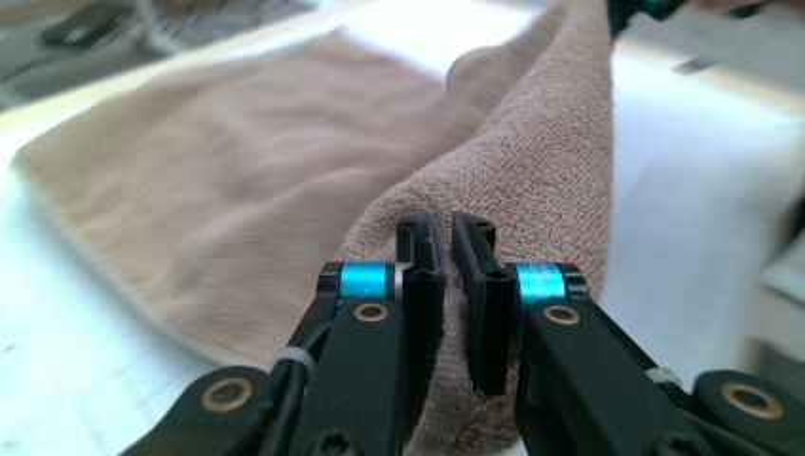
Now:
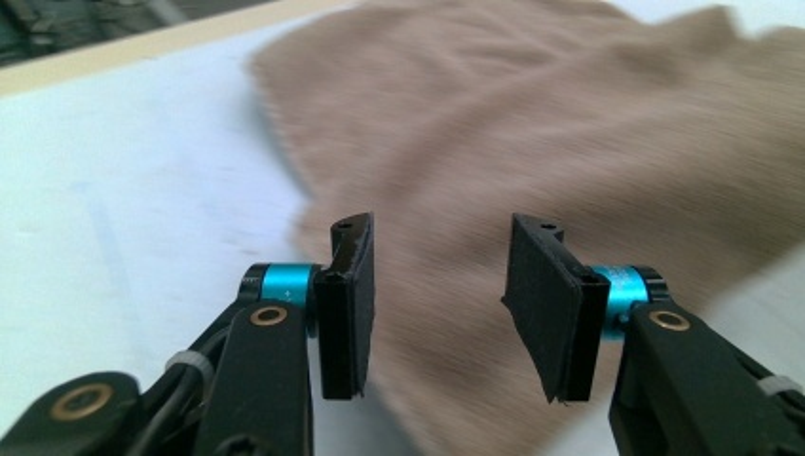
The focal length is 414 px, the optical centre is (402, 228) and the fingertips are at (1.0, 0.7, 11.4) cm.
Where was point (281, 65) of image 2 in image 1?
[55, 156]
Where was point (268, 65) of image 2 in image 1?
[39, 159]
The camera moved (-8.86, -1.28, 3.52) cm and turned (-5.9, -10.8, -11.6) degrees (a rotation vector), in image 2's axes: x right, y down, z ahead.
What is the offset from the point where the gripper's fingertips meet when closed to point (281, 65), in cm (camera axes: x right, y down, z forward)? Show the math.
In image 1: (55, 156)
Lens distortion: small
Without the rotation = (55, 156) rotated by (5.9, 10.8, 11.6) degrees = (185, 68)
Parallax in x = 185 - 281 = -96 px
Pixels from centre = 185 - 402 = -217 px
Depth = (focal length * move right - pixels from centre * move ahead) / parallax = (414 * (-8.86) - (-217) * 3.52) / (-96) = (-3668.04 - (-763.84)) / (-96) = -2904.2 / (-96) = 30.3 cm
Right of the camera = (x - centre x) * depth / focal length = (281 - 402) * 30.3 / 414 = -8.9 cm
Down from the camera = (y - centre y) * depth / focal length = (65 - 228) * 30.3 / 414 = -11.9 cm
Offset = (right, down, depth) - fingertips = (-8.9, -11.9, 30.3) - (1.0, 0.7, 11.4) = (-9.9, -12.6, 18.9) cm
Between the fingers? no
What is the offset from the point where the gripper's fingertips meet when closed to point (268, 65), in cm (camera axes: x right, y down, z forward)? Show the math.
In image 1: (39, 159)
Lens distortion: small
Without the rotation = (39, 159) rotated by (5.9, 10.8, 11.6) degrees = (173, 68)
Parallax in x = 173 - 268 = -95 px
Pixels from centre = 173 - 402 = -229 px
Depth = (focal length * move right - pixels from centre * move ahead) / parallax = (414 * (-8.86) - (-229) * 3.52) / (-95) = (-3668.04 - (-806.08)) / (-95) = -2861.96 / (-95) = 30.1 cm
Right of the camera = (x - centre x) * depth / focal length = (268 - 402) * 30.1 / 414 = -9.7 cm
Down from the camera = (y - centre y) * depth / focal length = (65 - 228) * 30.1 / 414 = -11.9 cm
Offset = (right, down, depth) - fingertips = (-9.7, -11.9, 30.1) - (1.0, 0.7, 11.4) = (-10.7, -12.6, 18.7) cm
Between the fingers? no
